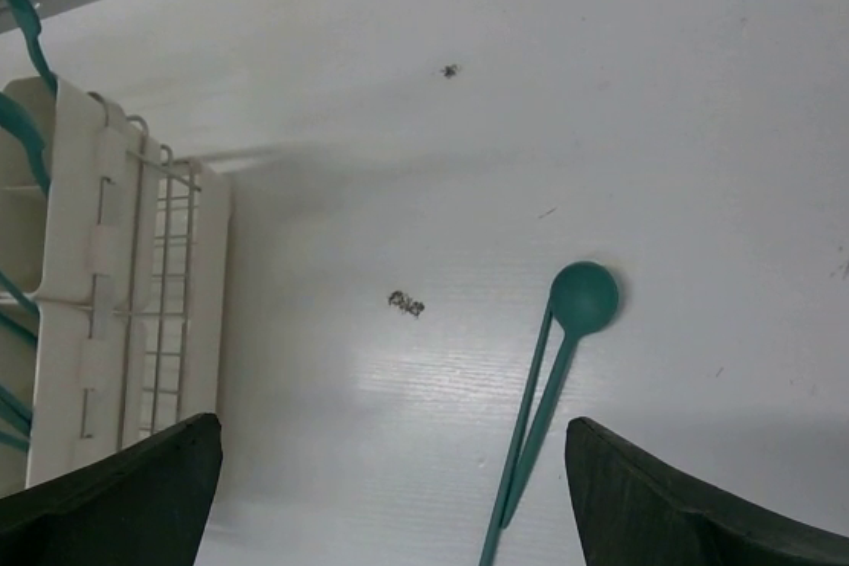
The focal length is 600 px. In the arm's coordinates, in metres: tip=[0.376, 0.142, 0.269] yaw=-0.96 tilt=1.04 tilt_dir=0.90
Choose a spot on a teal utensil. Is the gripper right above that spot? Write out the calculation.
Teal utensil: pixel (585, 295)
Spot straight below the gripper: (583, 420)
Offset right in the image ≈ 0.007 m
Offset up in the image ≈ 0.074 m
Image right, in the arm's axes = (cos(yaw), sin(yaw)) = (cos(-0.96), sin(-0.96)) = (0.574, -0.819)
Image up, in the arm's axes = (-sin(yaw), cos(yaw)) = (0.819, 0.574)
Move = offset right * image right + offset up * image up = 0.007 * (0.574, -0.819) + 0.074 * (0.819, 0.574) = (0.065, 0.037) m
New position = tip + move = (0.376, 0.142) + (0.065, 0.037) = (0.441, 0.179) m
Length of the move = sqrt(0.065^2 + 0.037^2) = 0.075 m
Lined up (within 0.02 m)? 0.075 >= 0.02, so no
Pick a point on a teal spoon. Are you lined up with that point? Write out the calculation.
Teal spoon: pixel (25, 14)
Spot straight below the gripper: (583, 420)
Offset right in the image ≈ -0.229 m
Offset up in the image ≈ 0.203 m
Image right, in the arm's axes = (cos(yaw), sin(yaw)) = (cos(-0.96), sin(-0.96)) = (0.574, -0.819)
Image up, in the arm's axes = (-sin(yaw), cos(yaw)) = (0.819, 0.574)
Move = offset right * image right + offset up * image up = -0.229 * (0.574, -0.819) + 0.203 * (0.819, 0.574) = (0.035, 0.304) m
New position = tip + move = (0.376, 0.142) + (0.035, 0.304) = (0.411, 0.446) m
Length of the move = sqrt(0.035^2 + 0.304^2) = 0.306 m
Lined up (within 0.02 m)? 0.306 >= 0.02, so no
